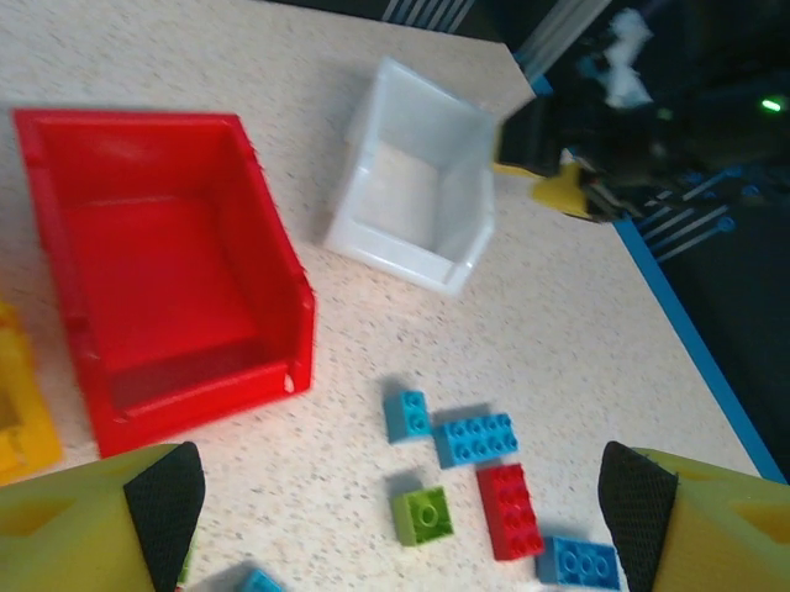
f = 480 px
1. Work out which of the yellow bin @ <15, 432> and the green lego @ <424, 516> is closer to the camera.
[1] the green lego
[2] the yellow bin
2
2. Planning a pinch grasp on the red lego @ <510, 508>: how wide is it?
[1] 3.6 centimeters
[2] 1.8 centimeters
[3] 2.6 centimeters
1
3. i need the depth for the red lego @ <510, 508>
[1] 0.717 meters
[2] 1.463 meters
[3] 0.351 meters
3
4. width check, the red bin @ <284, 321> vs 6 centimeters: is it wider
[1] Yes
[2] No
1
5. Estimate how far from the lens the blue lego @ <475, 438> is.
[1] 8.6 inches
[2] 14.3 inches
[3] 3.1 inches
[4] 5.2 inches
2
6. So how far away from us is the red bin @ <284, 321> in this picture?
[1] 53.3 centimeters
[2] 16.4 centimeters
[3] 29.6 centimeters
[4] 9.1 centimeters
3
